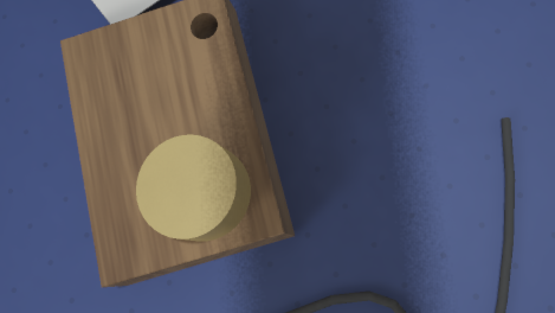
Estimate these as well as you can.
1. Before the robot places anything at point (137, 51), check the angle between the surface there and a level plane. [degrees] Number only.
0
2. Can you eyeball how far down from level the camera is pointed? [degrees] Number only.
75
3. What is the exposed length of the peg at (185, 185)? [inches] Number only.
1.0
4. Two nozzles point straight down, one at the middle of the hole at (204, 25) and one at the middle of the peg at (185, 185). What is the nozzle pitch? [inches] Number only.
3.2
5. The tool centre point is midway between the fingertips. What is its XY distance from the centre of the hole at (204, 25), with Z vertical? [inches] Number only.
6.5
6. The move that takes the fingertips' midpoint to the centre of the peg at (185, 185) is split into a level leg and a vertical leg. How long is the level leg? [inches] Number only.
3.9
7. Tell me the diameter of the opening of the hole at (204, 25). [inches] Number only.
0.6
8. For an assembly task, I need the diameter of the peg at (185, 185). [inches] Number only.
1.7
